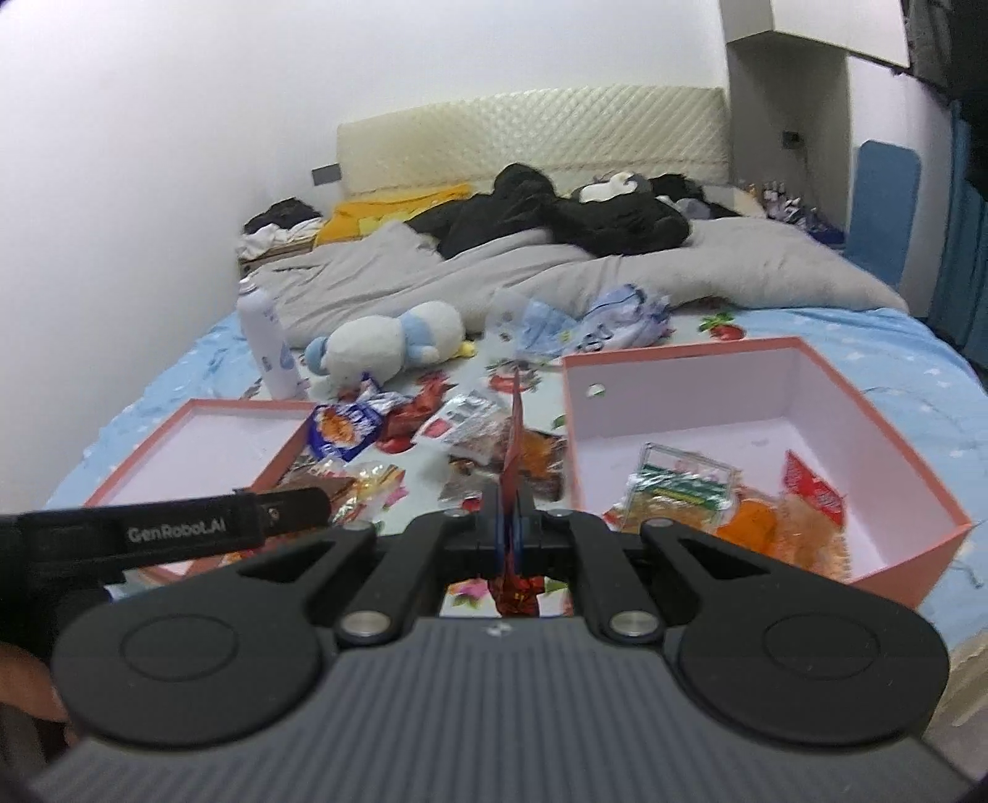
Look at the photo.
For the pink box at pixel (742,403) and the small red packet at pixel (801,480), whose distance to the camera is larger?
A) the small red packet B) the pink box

B

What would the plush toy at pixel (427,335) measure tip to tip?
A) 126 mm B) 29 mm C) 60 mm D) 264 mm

D

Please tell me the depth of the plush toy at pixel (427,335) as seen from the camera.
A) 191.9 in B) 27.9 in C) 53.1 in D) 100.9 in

B

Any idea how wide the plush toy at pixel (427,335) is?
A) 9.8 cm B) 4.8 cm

A

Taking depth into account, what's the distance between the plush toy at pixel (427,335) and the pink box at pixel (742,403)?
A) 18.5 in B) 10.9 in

A

